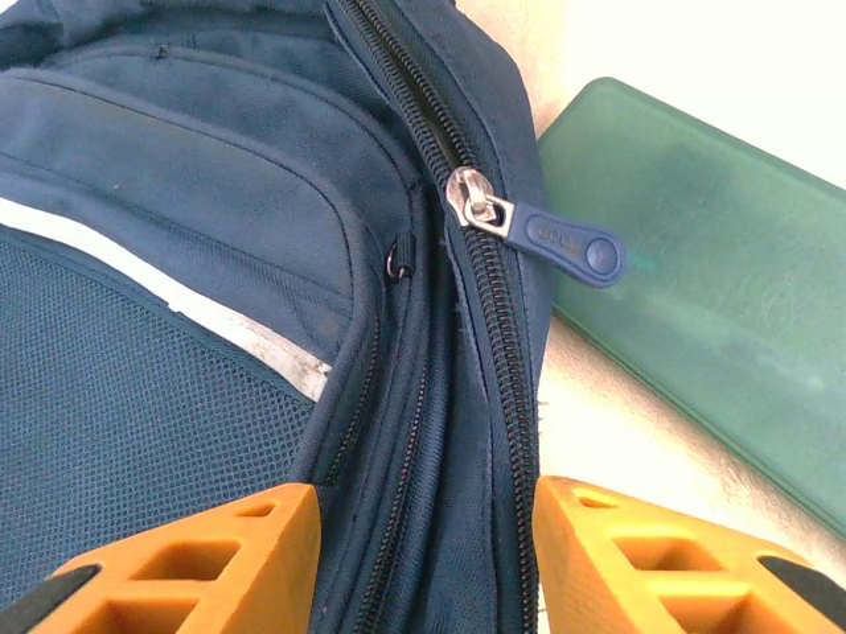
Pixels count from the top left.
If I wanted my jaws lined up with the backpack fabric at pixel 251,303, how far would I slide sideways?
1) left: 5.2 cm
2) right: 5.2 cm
1
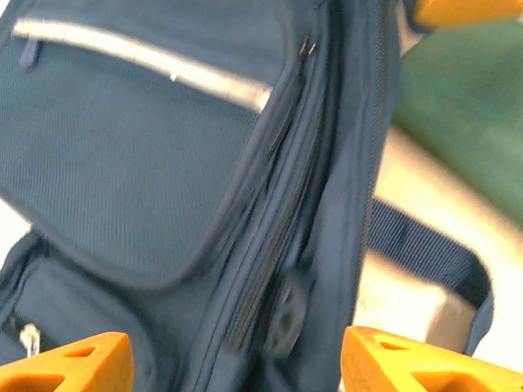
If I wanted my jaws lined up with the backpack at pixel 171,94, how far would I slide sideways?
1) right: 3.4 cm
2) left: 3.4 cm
2
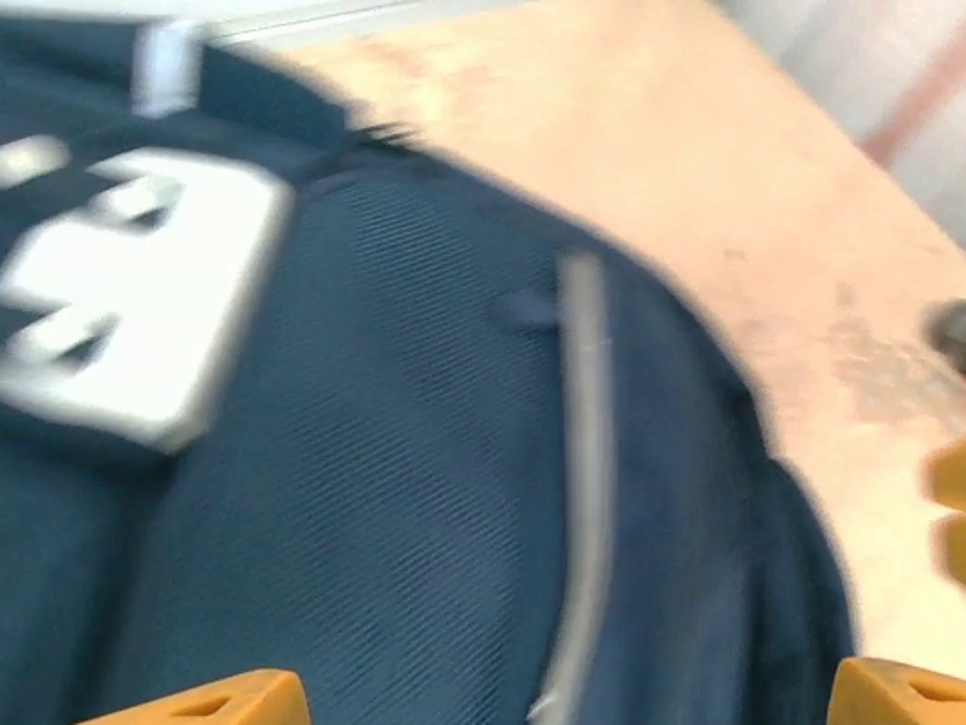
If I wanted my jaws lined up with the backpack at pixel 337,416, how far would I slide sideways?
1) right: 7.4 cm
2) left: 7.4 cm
2
